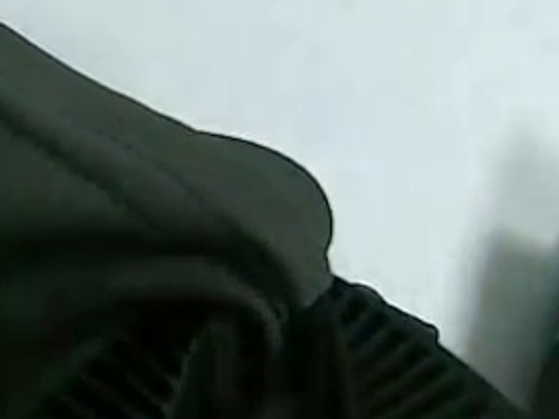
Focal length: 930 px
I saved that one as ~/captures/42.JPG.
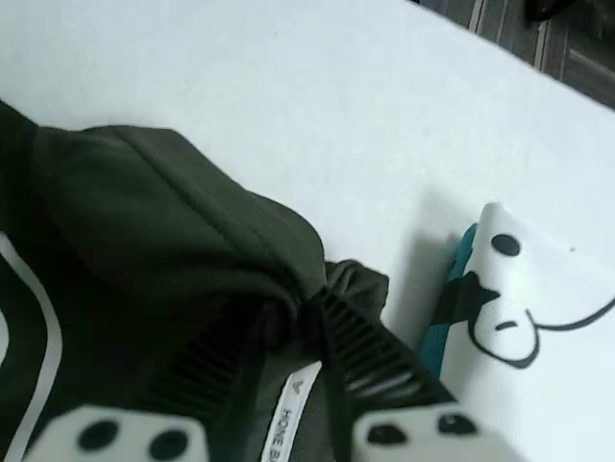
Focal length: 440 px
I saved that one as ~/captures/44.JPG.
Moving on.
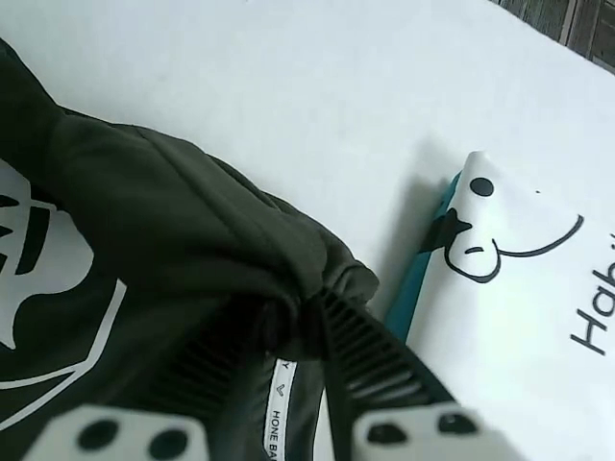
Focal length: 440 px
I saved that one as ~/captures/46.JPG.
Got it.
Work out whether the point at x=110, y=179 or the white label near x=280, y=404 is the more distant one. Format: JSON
{"answer": "white label near x=280, y=404"}
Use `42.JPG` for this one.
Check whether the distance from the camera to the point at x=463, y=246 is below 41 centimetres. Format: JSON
{"answer": true}
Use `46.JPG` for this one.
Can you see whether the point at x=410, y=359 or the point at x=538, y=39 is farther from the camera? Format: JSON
{"answer": "point at x=538, y=39"}
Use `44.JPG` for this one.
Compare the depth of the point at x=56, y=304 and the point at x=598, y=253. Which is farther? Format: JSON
{"answer": "point at x=598, y=253"}
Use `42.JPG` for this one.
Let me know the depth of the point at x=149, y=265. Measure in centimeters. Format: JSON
{"answer_cm": 13.6}
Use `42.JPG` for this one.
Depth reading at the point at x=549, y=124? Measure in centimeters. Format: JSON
{"answer_cm": 22.6}
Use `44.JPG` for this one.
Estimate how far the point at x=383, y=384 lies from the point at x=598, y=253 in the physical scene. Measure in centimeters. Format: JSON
{"answer_cm": 20.2}
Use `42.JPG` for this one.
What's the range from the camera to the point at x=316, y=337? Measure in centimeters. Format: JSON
{"answer_cm": 12.4}
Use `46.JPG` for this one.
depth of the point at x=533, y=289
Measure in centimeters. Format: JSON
{"answer_cm": 20.4}
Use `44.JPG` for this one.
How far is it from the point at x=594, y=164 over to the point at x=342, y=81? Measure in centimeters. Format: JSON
{"answer_cm": 15.4}
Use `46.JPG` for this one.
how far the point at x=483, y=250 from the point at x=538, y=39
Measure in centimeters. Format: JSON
{"answer_cm": 16.7}
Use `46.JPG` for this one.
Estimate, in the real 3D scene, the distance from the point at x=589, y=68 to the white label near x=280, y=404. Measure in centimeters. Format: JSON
{"answer_cm": 28.7}
